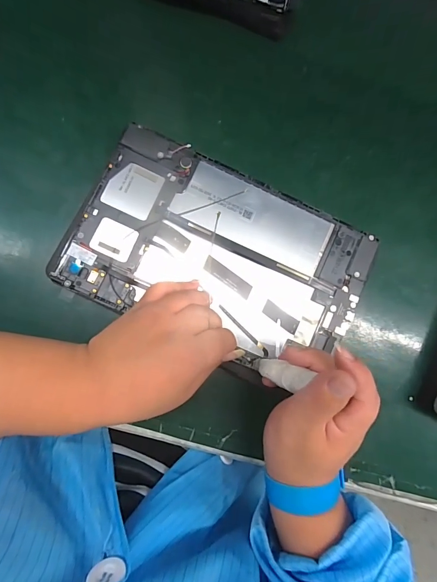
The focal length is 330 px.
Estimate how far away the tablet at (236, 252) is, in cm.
28.2
